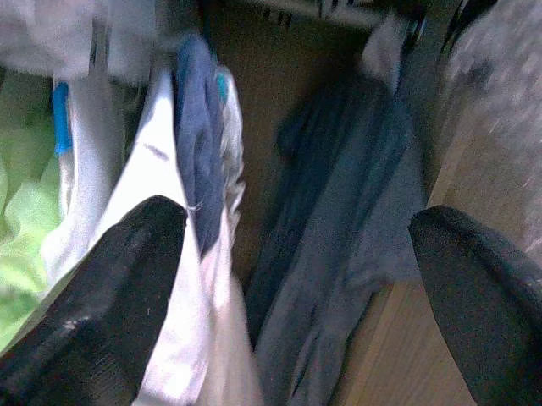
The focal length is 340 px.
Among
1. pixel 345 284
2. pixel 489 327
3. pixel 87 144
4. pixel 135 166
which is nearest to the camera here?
pixel 489 327

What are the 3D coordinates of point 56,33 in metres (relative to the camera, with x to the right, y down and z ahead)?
(-0.121, -0.093, 0.192)

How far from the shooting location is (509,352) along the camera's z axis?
0.06m

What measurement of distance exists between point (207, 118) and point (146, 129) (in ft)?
0.15

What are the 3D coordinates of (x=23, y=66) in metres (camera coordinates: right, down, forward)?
(-0.146, -0.078, 0.201)

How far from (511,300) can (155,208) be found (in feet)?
0.25

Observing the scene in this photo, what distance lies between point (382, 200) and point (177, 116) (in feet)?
0.62

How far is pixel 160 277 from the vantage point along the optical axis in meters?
0.08

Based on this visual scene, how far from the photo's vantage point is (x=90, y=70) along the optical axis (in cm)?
23.5

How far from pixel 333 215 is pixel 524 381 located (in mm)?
330

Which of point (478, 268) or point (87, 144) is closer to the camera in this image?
point (478, 268)

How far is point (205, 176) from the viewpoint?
244 mm

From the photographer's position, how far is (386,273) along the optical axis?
0.31 m

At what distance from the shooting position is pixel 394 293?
0.34 meters

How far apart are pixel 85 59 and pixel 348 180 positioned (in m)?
0.26

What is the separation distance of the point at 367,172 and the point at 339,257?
105 millimetres

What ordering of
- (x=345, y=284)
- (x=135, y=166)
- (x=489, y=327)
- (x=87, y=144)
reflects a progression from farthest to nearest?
(x=345, y=284), (x=87, y=144), (x=135, y=166), (x=489, y=327)

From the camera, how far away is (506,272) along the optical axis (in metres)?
0.06

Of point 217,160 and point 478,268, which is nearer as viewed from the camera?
point 478,268

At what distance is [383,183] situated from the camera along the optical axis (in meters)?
0.32

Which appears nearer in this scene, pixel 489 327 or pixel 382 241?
pixel 489 327

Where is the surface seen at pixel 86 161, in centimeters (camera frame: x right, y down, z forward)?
(-15.0, -3.0, 27.8)

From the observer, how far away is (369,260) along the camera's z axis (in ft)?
1.02
